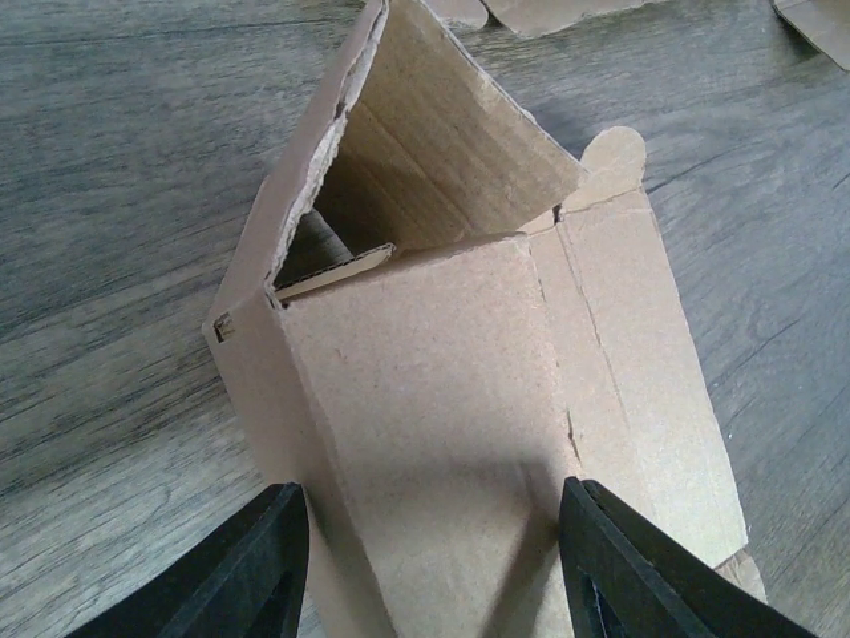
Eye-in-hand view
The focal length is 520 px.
the box located at (485, 344) relative offset (hand frame) ... Right 0.008 metres / up 0.032 metres / forward 0.005 metres
